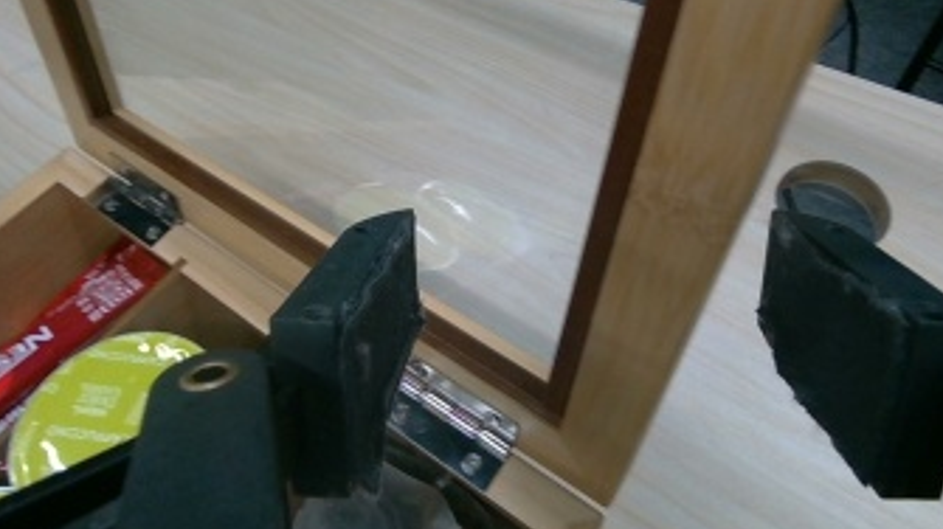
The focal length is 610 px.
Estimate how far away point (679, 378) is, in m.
0.24
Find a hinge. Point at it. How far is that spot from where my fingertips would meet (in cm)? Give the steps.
Where the fingertips would meet: pixel (585, 246), depth ≈ 11.2 cm
Hinge: pixel (448, 423), depth ≈ 16.3 cm
Forward = object depth − fingertip depth = 16.3 − 11.2 = 5.1 cm
Right of the fingertips ≈ -3.2 cm
Down from the fingertips ≈ 5.0 cm
Distance = √(forward² + right² + down²) = √(5.1² + (-3.2)² + 5.0²) = 7.8 cm
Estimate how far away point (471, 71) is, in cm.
34.0
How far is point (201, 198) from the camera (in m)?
0.19
